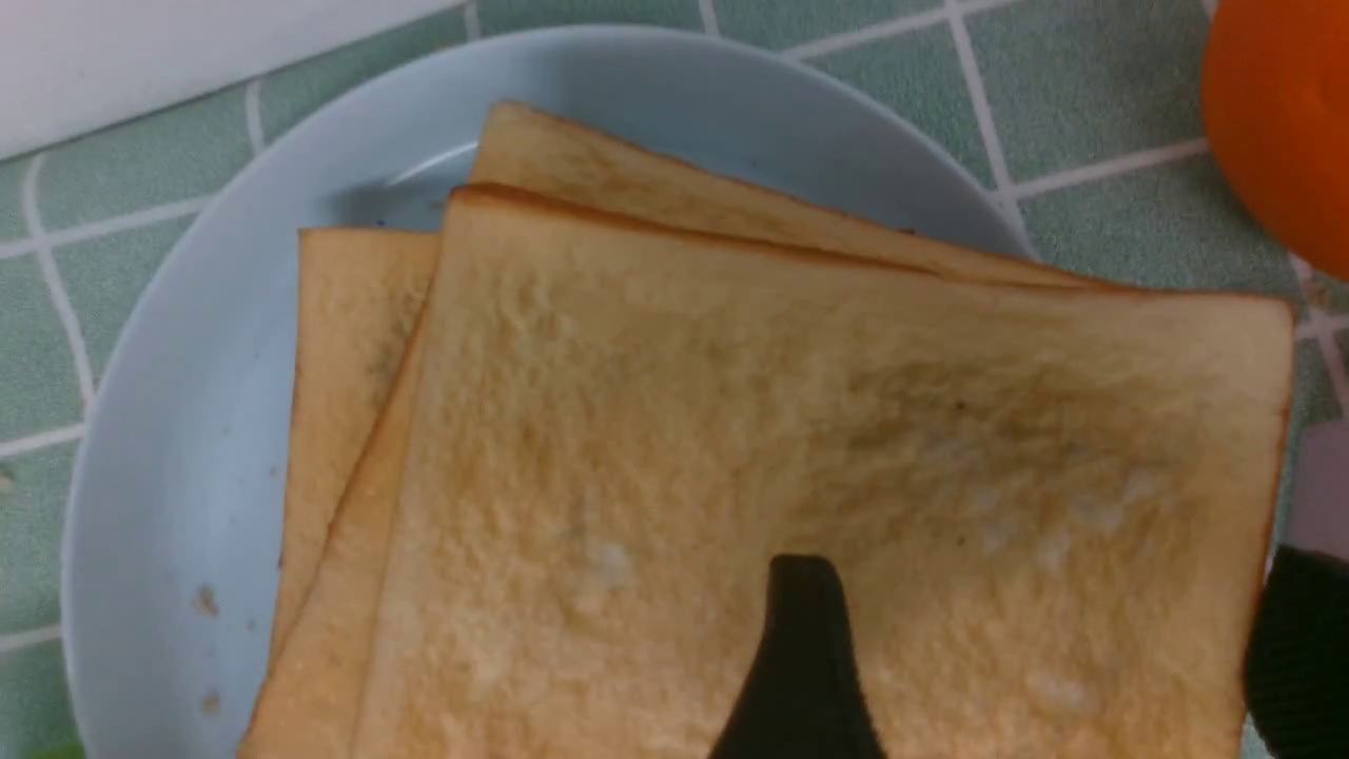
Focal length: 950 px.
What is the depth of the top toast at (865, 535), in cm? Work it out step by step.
True size ≈ 11.8 cm
Edges: (407, 469), (1257, 592)
Apparent size = √((1257 - 407)² + (592 - 469)²) = 859 px
Depth = focal length · true size / apparent size = 950 · 11.8 / 859 = 13.1 cm
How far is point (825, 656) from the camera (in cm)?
9.3
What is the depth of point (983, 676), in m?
0.12
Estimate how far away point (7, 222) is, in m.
0.23
